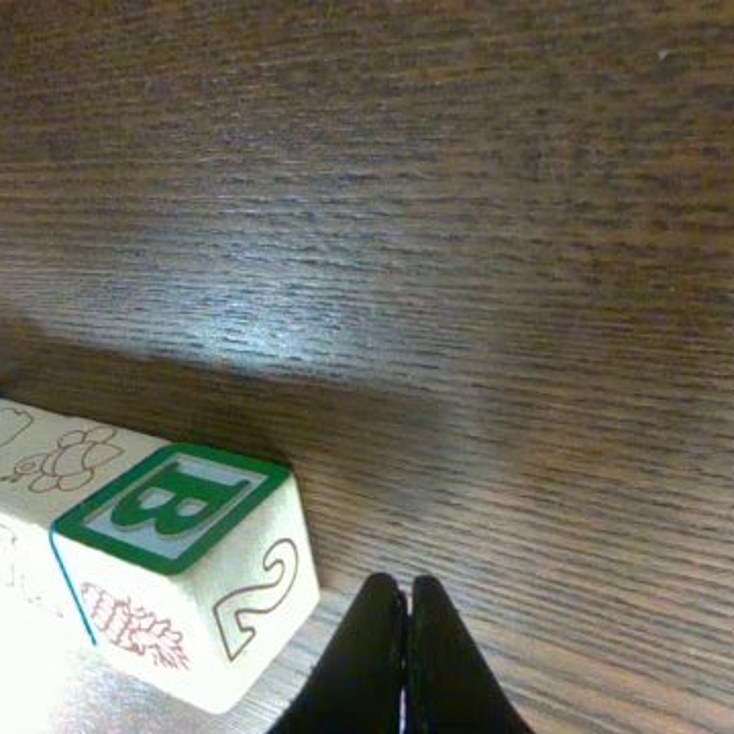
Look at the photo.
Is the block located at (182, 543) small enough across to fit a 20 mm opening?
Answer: No
